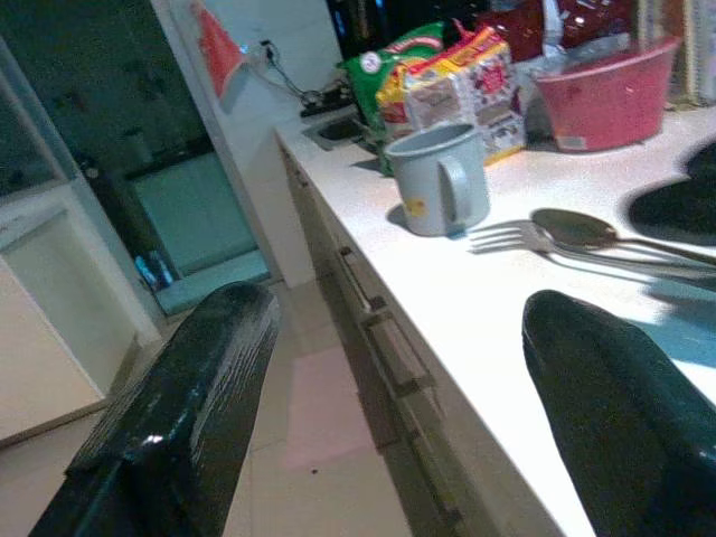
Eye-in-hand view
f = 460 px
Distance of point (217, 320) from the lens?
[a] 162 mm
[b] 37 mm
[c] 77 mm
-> [c]
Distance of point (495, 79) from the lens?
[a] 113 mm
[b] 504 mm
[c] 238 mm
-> [b]
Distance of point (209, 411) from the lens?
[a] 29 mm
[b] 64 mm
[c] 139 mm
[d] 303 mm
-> [b]
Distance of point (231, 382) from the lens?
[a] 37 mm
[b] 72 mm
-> [b]
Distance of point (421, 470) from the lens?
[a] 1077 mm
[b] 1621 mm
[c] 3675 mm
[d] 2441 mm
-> [a]
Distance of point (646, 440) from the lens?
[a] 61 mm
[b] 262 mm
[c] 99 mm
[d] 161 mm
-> [a]
